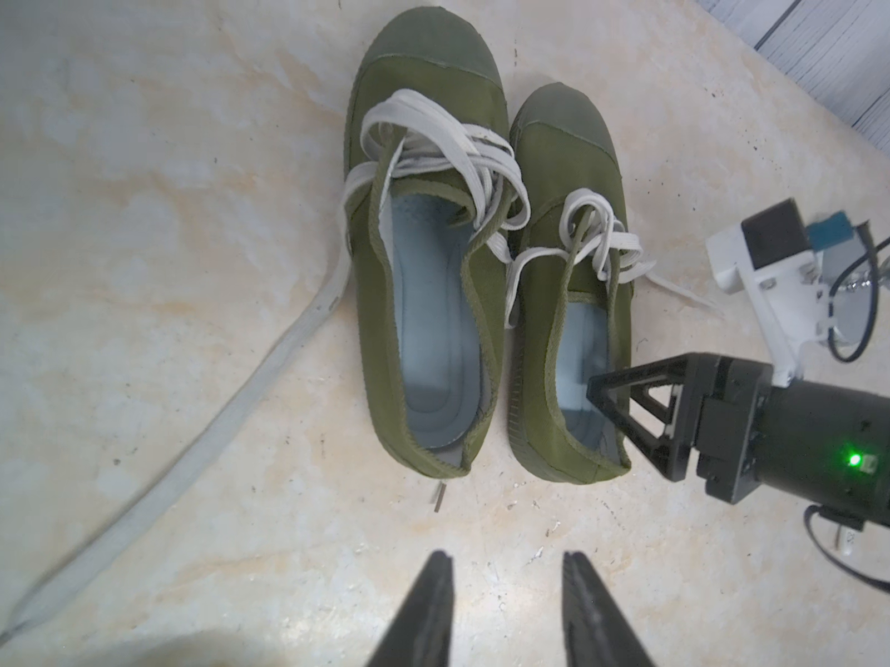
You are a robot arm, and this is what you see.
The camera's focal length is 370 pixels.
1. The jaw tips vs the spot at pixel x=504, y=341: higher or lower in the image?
lower
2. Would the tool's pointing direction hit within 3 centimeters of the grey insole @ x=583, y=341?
no
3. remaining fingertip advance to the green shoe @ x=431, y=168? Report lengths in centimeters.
13.2 centimeters
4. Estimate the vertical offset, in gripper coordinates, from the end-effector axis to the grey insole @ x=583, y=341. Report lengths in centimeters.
2.1 centimeters down
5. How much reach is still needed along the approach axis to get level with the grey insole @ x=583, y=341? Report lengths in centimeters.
16.9 centimeters
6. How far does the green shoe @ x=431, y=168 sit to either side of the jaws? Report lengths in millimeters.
31 millimeters left
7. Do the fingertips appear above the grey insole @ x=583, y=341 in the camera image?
no
